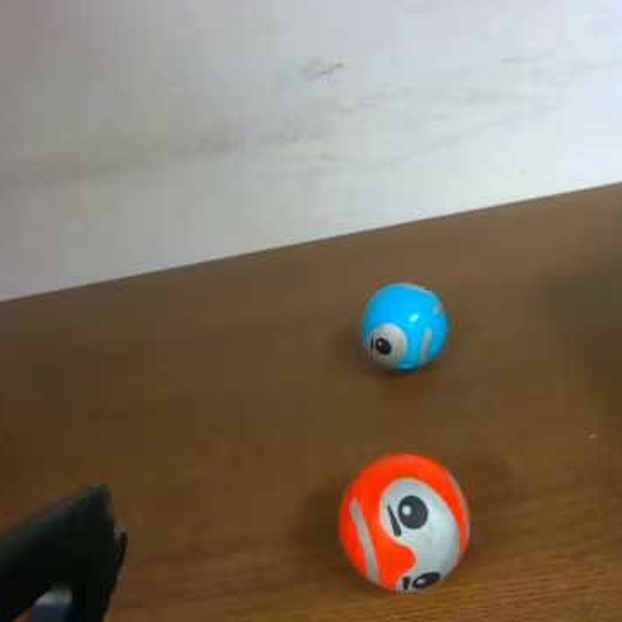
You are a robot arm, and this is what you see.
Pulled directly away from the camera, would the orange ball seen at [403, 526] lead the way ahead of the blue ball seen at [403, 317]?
no

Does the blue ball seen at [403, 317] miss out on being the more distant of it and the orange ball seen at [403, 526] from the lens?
no

